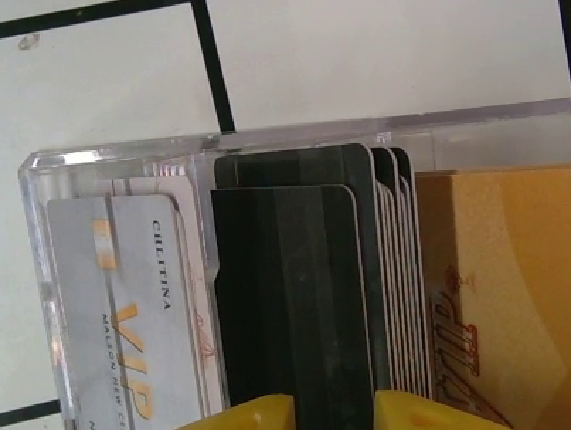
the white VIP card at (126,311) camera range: 0.113 metres
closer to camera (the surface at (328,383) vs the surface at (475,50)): the surface at (328,383)
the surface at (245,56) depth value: 0.149 metres
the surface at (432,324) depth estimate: 0.103 metres
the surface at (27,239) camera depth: 0.152 metres
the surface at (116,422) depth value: 0.126 metres
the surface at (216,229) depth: 0.104 metres
